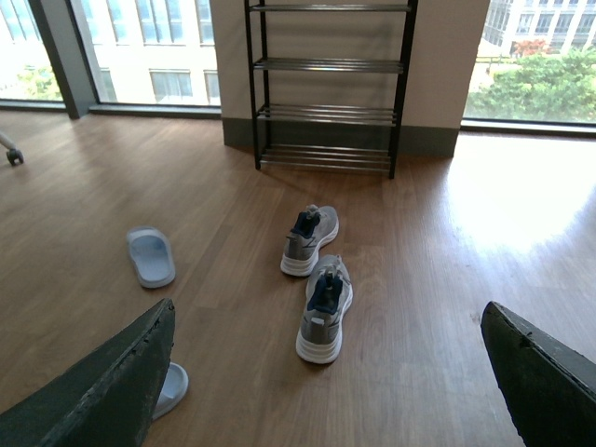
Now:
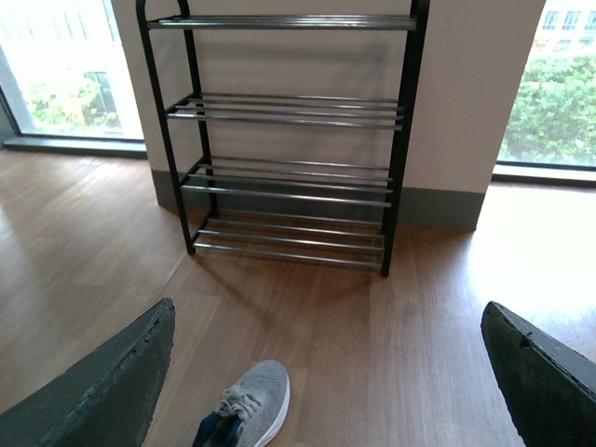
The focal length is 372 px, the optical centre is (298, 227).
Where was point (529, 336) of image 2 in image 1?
on the gripper
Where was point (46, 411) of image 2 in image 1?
on the gripper
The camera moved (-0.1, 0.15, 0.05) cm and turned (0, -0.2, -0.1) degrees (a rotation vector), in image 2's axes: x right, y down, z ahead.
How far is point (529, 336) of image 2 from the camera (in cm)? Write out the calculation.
Match in image 1: it moves with the camera, so can't triangulate
Depth by eye ≈ 8.2 cm
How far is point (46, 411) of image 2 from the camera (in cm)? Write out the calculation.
Match in image 1: it moves with the camera, so can't triangulate
Depth by eye ≈ 6.1 cm
